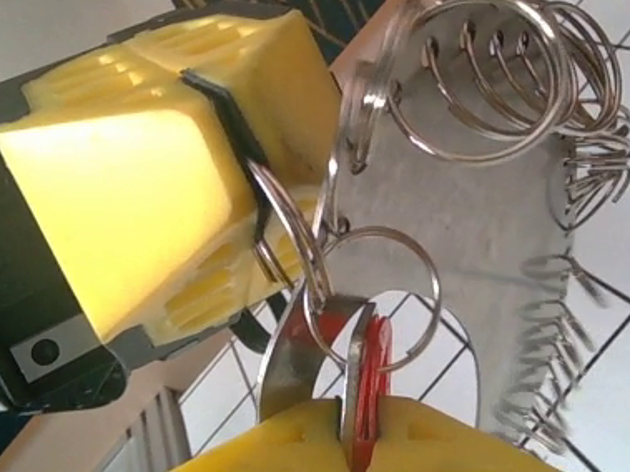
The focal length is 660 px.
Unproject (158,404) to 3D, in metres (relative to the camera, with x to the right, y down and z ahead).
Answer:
(-0.198, 0.214, 0.858)

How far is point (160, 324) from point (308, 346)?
0.026 m

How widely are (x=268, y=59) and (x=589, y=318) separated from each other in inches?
16.99

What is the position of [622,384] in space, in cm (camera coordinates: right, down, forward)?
(19.7, 9.5, 41.5)

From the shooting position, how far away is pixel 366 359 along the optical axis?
8.6 centimetres

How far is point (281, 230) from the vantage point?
8.8cm

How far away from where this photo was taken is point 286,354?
8.5cm

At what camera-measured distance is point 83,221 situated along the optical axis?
0.088m

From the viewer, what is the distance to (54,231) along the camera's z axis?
0.091 metres

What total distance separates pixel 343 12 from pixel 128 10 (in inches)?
25.56

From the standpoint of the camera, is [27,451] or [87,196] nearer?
[87,196]

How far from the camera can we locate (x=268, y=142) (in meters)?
0.079

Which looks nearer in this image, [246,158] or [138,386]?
[246,158]

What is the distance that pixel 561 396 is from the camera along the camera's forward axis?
44.2 centimetres

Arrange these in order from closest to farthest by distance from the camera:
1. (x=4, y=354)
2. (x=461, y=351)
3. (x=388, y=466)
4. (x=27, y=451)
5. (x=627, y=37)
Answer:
(x=388, y=466), (x=4, y=354), (x=461, y=351), (x=627, y=37), (x=27, y=451)

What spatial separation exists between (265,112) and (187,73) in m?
0.013

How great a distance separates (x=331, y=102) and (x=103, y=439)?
0.867 m

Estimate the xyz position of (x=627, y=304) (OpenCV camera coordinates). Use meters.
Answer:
(0.215, 0.047, 0.444)

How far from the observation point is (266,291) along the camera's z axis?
109 mm

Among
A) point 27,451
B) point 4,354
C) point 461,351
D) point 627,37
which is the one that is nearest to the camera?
point 4,354

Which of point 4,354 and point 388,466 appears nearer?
point 388,466

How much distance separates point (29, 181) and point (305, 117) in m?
0.038

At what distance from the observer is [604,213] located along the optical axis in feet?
1.638
